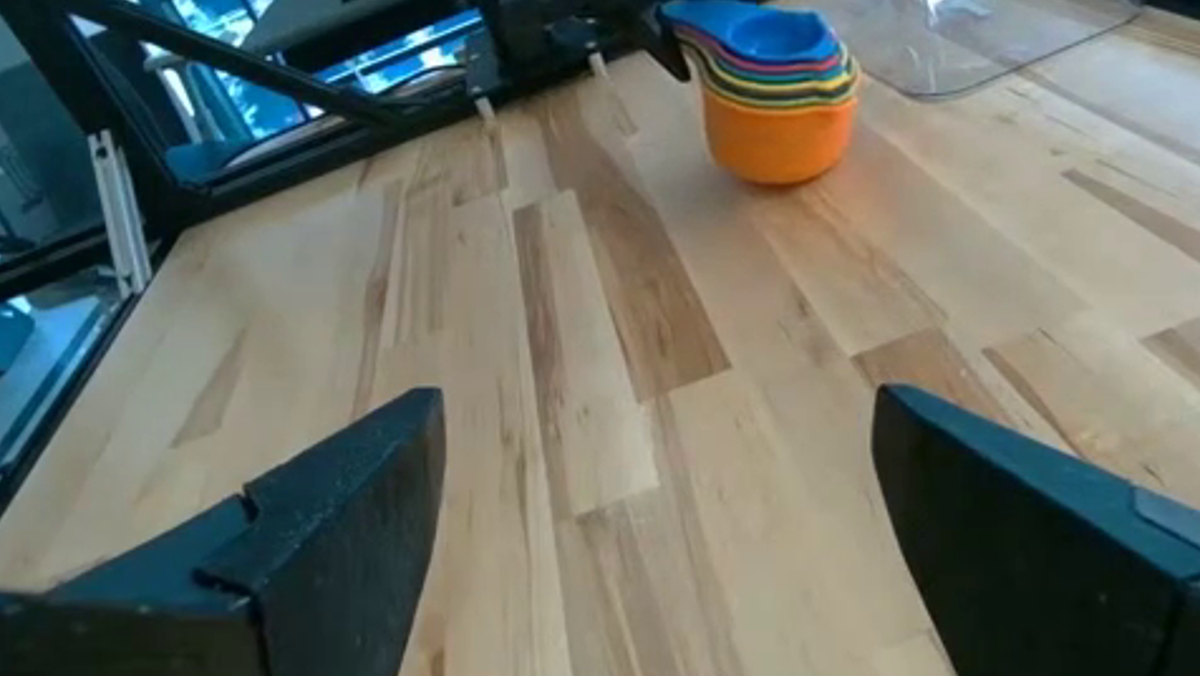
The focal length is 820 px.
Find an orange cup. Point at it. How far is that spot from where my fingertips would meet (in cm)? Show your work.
Where the fingertips would meet: at (669, 419), depth ≈ 10.9 cm
Orange cup: at (780, 147), depth ≈ 43.4 cm
Ahead = object depth - fingertip depth = 43.4 - 10.9 = 32.5 cm
Right of the fingertips ≈ 9.0 cm
Down from the fingertips ≈ -8.9 cm
Total distance = √(ahead² + right² + down²) = √(32.5² + 9.0² + (-8.9)²) = 34.9 cm
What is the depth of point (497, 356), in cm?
41.8
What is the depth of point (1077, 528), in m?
0.068
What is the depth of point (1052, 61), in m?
0.472
